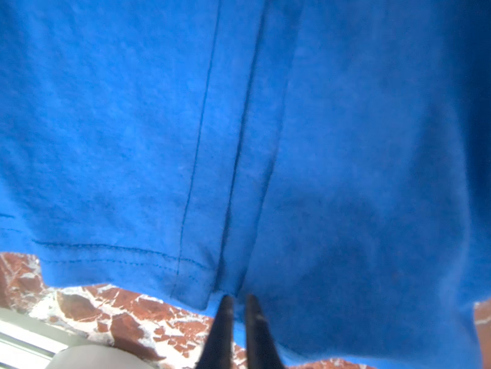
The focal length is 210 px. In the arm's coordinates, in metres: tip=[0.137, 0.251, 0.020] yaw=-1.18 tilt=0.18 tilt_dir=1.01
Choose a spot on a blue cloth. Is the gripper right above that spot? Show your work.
Blue cloth: at (296, 151)
Spot straight below the gripper: (236, 294)
Gap right in the image ≈ 0.023 m
Gap up in the image ≈ 0.064 m
Image right, in the arm's axes = (cos(yaw), sin(yaw)) = (cos(-1.18), sin(-1.18)) = (0.381, -0.925)
Image up, in the arm's axes = (-sin(yaw), cos(yaw)) = (0.925, 0.381)
Move = gap right · image right + gap up · image up = 0.023 · (0.381, -0.925) + 0.064 · (0.925, 0.381) = (0.068, 0.003) m
Target = tip + move = (0.137, 0.251) + (0.068, 0.003) = (0.205, 0.254) m
Length of the move = √(0.068² + 0.003²) = 0.068 m
Lined up (within 0.02 m)? 0.068 ≥ 0.02, so no
